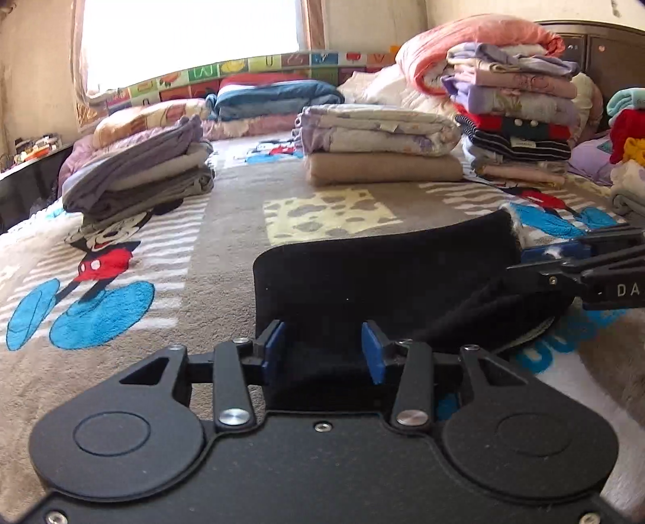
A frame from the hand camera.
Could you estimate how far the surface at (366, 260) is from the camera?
19.2 cm
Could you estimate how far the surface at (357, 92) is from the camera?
127.3 cm
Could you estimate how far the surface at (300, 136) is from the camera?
43.4 cm
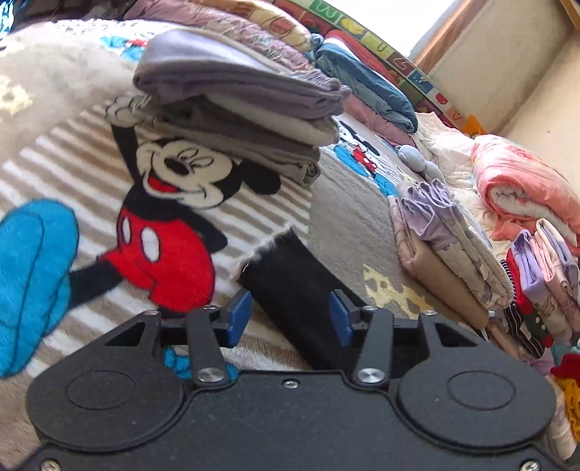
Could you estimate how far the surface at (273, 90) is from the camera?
28.0 cm
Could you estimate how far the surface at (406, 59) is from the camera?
120.8 cm
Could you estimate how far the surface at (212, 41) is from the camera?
29.5 cm
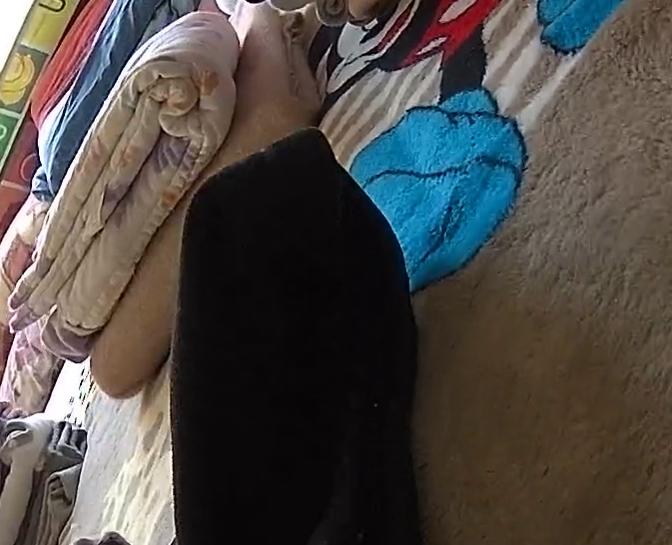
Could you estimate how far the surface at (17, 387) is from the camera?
142.4 cm
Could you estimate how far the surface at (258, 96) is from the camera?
41.0 cm
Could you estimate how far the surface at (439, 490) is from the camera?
14.4 cm
